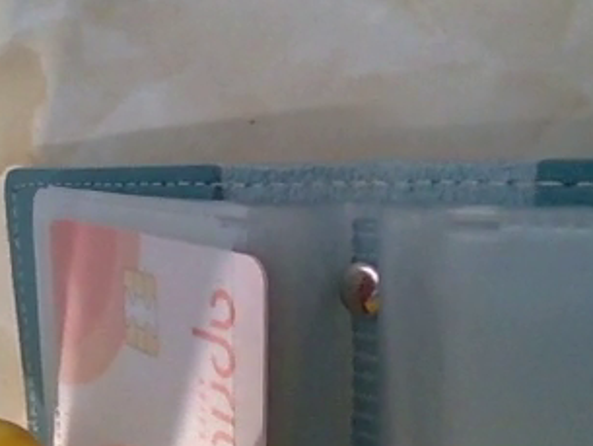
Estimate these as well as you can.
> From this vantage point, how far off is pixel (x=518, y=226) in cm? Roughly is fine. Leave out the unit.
8
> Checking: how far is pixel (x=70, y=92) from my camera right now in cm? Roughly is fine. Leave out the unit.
14
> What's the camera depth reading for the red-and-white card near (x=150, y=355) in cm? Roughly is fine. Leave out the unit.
10
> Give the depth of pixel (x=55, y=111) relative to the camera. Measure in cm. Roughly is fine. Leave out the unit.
14
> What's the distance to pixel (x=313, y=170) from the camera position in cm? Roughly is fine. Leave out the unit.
10
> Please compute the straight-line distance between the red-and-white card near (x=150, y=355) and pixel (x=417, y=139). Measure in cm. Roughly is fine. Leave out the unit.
4
